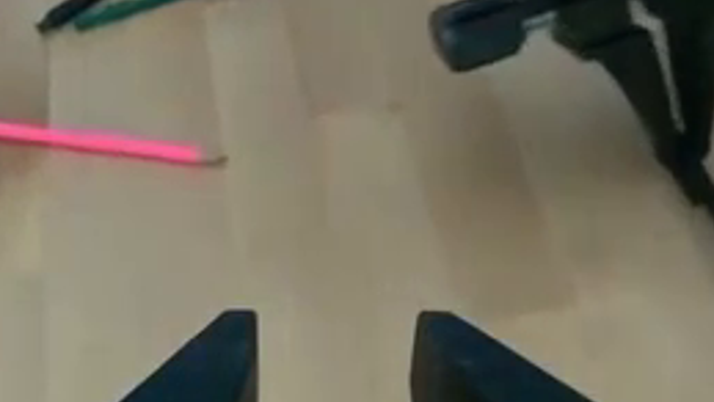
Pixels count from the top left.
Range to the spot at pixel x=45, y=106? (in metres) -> 0.488 m, roughly.
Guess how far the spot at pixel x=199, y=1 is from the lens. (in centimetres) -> I'd estimate 52.4 cm.
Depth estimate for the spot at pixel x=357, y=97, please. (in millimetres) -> 471 mm.
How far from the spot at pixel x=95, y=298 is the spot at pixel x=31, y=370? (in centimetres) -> It comes to 4.4 cm.
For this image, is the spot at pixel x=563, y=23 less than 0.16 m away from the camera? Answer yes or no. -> no
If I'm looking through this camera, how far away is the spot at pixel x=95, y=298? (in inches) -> 16.4 in, roughly.
